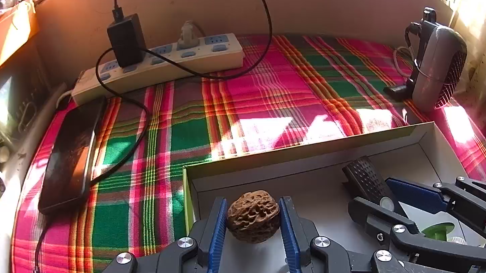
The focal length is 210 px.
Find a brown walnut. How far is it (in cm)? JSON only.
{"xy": [252, 216], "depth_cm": 10.4}
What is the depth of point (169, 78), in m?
0.241
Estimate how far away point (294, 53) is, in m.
0.297
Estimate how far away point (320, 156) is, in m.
0.146
